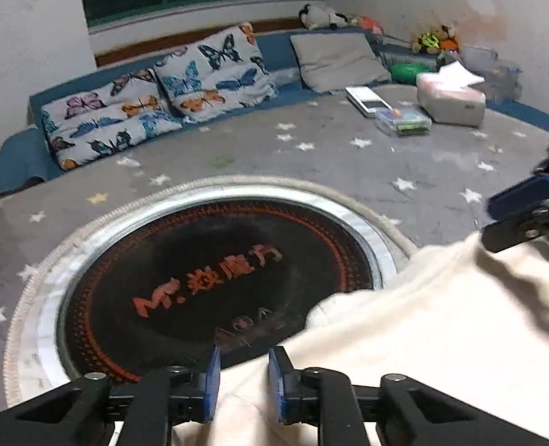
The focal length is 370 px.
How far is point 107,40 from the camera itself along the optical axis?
6.691 ft

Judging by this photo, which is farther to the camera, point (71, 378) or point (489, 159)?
point (489, 159)

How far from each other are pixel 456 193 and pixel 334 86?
2.021 meters

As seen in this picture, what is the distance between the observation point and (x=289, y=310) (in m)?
0.230

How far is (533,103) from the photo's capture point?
5.773 feet

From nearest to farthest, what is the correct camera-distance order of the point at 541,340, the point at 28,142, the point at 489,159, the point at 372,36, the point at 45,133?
the point at 541,340
the point at 489,159
the point at 28,142
the point at 45,133
the point at 372,36

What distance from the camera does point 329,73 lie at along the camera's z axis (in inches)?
86.09

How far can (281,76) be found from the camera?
2190 mm

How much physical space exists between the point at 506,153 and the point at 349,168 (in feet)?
0.756

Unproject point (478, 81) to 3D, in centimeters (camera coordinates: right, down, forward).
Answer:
(32.4, -23.0, 49.1)

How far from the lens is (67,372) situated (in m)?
0.194

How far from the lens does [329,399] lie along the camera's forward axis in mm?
84

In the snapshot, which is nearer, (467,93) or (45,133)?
(467,93)

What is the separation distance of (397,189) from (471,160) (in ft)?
0.456

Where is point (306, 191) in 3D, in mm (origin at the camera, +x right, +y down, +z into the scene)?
(31, -31, 362)

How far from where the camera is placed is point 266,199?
0.356 m

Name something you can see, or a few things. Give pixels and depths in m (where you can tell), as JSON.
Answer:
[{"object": "black circular insert", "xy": [222, 278], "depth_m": 0.264}, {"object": "cream garment", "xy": [440, 352], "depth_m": 0.168}, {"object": "round table", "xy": [291, 153], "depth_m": 0.435}, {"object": "small clear box", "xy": [403, 121]}, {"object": "tissue box", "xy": [450, 101], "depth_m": 0.494}]

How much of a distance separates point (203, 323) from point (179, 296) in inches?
1.33
